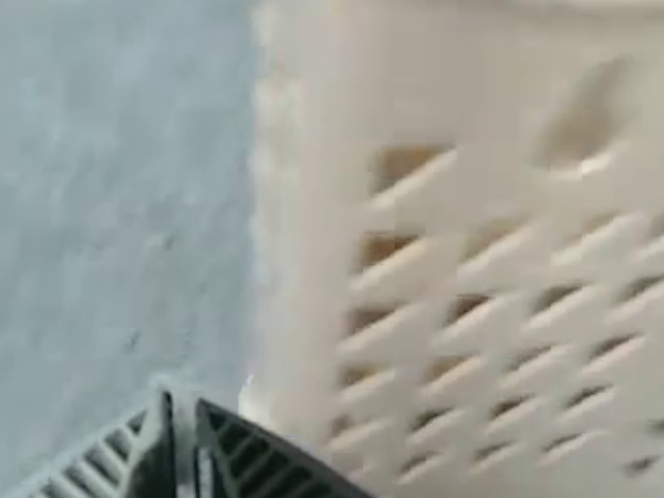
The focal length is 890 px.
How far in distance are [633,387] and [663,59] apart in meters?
0.082

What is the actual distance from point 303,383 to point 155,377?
0.108 m

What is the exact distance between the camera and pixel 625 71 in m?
0.115

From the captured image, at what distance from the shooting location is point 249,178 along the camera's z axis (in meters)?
0.315

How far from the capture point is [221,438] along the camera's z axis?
0.391ft

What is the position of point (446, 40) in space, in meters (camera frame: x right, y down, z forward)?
(0.013, -0.024, 0.106)

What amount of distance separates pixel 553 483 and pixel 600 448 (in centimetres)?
1.6

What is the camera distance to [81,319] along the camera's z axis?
267 mm

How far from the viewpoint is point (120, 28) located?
1.171 feet

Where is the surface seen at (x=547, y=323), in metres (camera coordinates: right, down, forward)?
(0.036, 0.013, 0.155)

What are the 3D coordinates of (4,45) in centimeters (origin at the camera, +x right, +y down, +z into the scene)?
(-12.9, -8.0, 34.1)

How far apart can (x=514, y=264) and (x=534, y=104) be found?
3.3cm

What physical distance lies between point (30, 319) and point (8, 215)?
1.78 inches

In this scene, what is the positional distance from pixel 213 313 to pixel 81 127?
9.8 cm

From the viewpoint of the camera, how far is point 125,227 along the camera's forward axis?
0.967ft

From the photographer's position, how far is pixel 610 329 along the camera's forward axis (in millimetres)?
160

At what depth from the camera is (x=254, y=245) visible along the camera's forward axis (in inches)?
11.63

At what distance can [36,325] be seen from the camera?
263 mm
